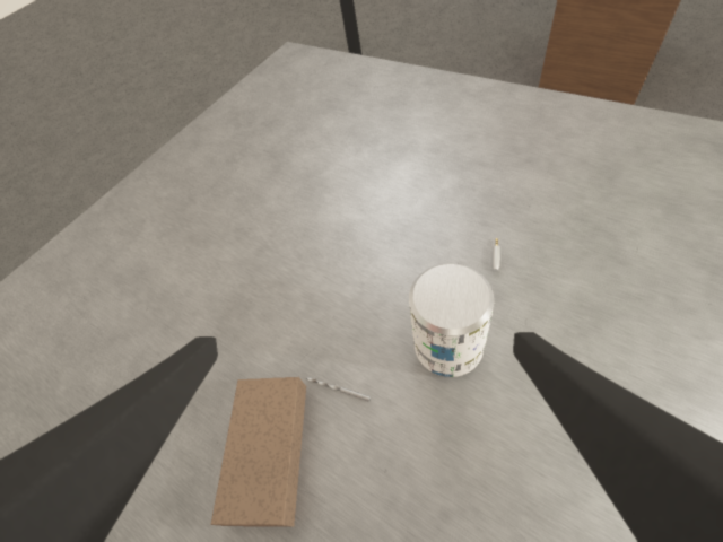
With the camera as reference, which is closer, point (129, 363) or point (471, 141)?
point (129, 363)

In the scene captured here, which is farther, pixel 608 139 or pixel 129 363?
pixel 608 139

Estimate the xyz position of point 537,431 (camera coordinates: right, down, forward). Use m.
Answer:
(0.167, 0.153, 0.384)

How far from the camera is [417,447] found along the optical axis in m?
0.393

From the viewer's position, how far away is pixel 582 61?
1.468m

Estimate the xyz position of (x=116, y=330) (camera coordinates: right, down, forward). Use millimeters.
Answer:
(-320, 78, 529)

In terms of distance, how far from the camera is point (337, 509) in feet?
1.227

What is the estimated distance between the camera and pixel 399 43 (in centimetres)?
213.7

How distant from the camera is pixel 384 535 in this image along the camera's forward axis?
1.171 feet

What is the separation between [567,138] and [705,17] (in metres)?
2.019

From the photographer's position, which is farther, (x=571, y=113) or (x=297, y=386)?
(x=571, y=113)

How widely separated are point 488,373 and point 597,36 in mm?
1486

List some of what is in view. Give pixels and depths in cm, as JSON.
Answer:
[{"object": "plug", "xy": [496, 256], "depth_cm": 49.0}, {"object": "box", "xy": [262, 454], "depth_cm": 38.1}, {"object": "can", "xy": [450, 317], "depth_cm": 34.4}]

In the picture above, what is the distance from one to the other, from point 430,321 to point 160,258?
1.420 ft

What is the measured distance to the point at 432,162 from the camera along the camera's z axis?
2.012 feet

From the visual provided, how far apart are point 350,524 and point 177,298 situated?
13.87 inches

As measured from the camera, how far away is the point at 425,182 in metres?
0.592

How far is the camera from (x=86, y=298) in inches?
22.36
